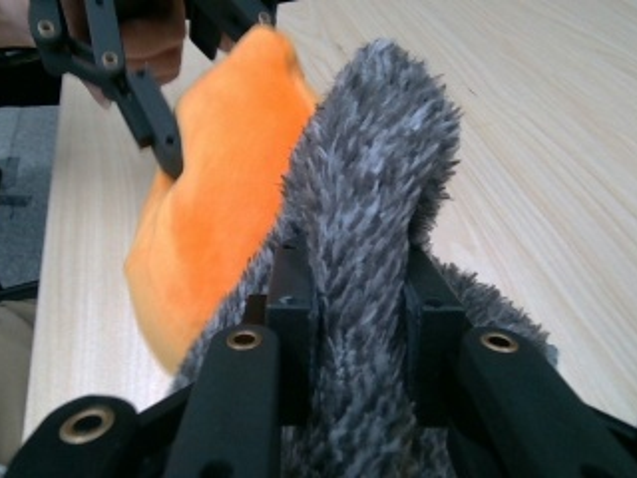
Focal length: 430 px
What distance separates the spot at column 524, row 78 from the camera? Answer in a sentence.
The camera is separated from the spot at column 524, row 78 by 0.384 m.
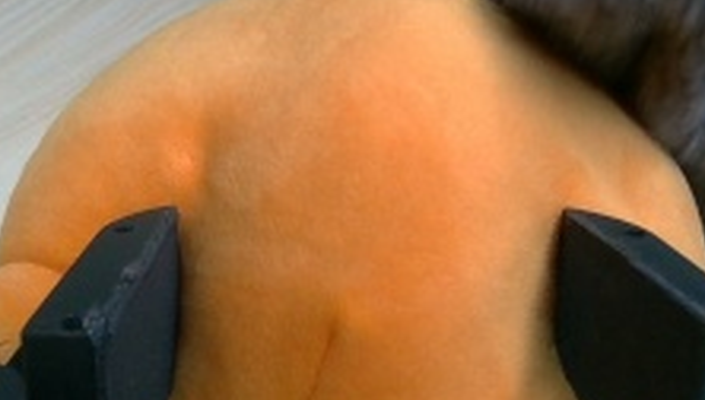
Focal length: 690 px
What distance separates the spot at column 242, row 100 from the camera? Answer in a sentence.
The camera is separated from the spot at column 242, row 100 by 0.097 m.
